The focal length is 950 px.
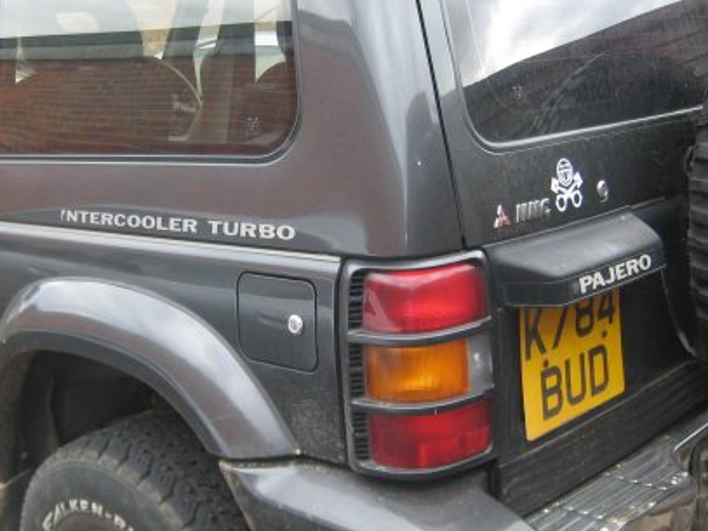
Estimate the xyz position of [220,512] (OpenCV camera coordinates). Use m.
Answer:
(-0.27, 0.51, 1.92)

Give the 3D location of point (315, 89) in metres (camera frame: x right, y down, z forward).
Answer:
(-0.07, -0.31, 1.71)

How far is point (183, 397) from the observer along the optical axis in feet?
6.01

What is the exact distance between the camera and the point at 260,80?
183 cm

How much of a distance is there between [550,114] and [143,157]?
2.76ft

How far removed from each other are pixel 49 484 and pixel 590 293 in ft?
4.25

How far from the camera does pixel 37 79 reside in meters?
2.26

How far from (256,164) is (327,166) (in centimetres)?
18

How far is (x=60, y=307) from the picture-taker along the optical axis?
80.7 inches

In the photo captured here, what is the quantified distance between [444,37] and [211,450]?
886 millimetres

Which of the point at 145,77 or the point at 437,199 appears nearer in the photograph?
the point at 437,199

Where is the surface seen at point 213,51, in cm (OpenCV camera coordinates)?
(-29, -44, 192)

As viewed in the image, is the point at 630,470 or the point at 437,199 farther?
the point at 630,470

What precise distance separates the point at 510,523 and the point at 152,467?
0.77 metres

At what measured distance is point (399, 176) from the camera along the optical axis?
163cm

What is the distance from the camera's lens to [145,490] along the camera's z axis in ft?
6.42

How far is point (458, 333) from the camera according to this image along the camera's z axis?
167cm

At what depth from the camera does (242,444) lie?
5.83 ft

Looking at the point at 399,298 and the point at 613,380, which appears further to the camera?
the point at 613,380

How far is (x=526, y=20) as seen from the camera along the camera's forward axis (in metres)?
1.91

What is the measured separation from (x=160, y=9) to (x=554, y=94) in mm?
841
